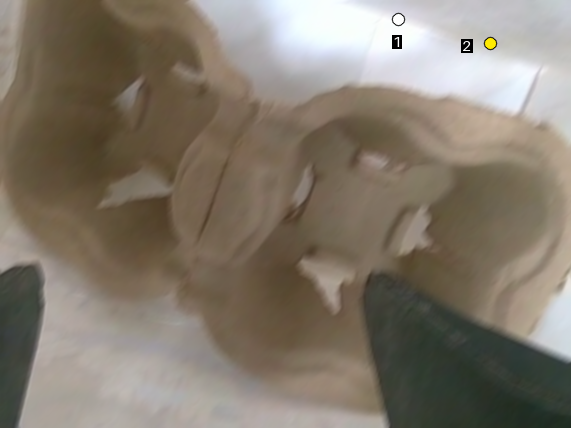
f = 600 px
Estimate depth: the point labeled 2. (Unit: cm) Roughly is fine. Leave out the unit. 27
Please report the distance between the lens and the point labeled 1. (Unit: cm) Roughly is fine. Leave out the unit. 27
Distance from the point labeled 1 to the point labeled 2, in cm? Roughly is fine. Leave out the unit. 4
